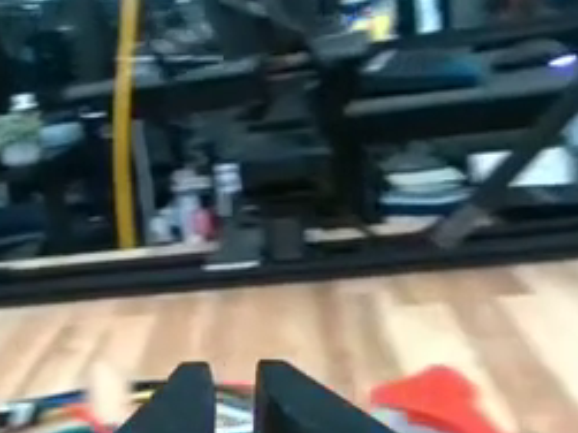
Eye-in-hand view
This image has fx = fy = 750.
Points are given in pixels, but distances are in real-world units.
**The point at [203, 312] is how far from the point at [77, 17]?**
0.710 m

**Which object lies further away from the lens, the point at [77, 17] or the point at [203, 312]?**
the point at [77, 17]

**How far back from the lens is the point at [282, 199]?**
0.758 m

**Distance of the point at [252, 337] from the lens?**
0.636 m

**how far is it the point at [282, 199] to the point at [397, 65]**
0.552 m

